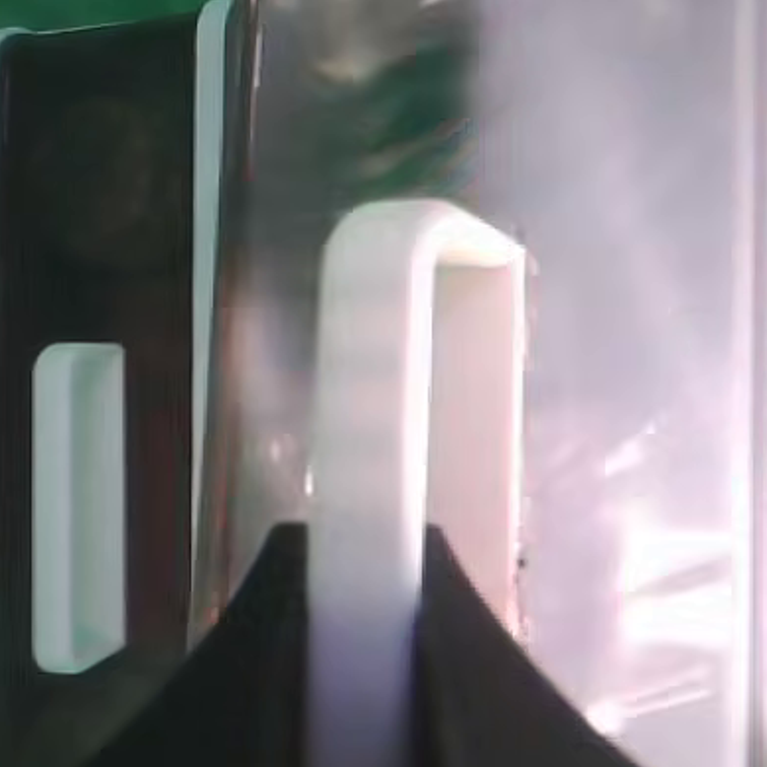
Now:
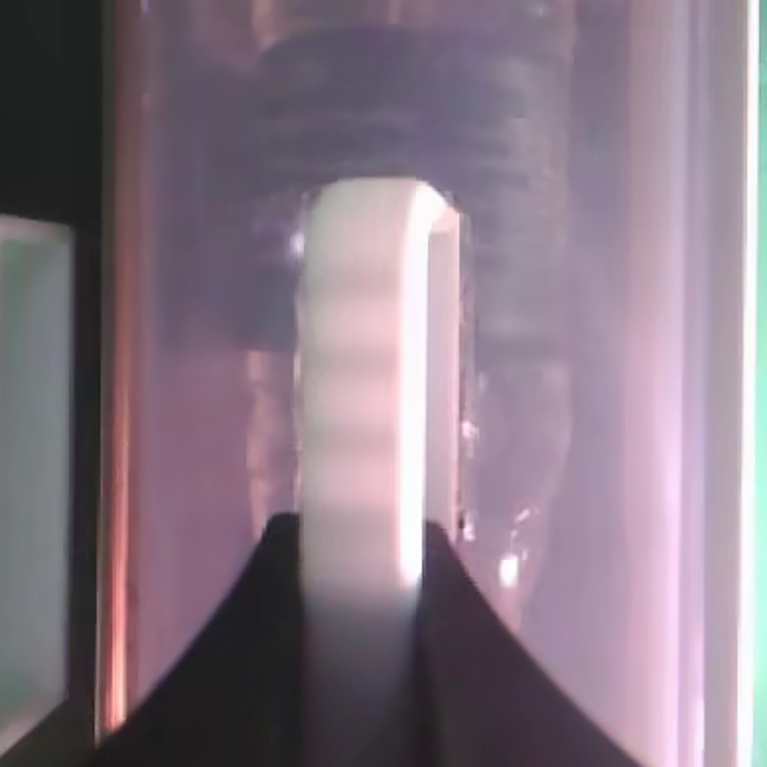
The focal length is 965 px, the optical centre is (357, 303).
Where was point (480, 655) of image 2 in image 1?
on the gripper
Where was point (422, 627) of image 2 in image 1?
on the gripper
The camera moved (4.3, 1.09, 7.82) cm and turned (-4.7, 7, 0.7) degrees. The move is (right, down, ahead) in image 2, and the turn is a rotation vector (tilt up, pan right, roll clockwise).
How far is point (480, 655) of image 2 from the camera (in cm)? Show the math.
Same point in image 1: it moves with the camera, so can't triangulate
Depth: about 8.5 cm
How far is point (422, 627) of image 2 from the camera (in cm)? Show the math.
Same point in image 1: it moves with the camera, so can't triangulate
Depth: about 9.1 cm
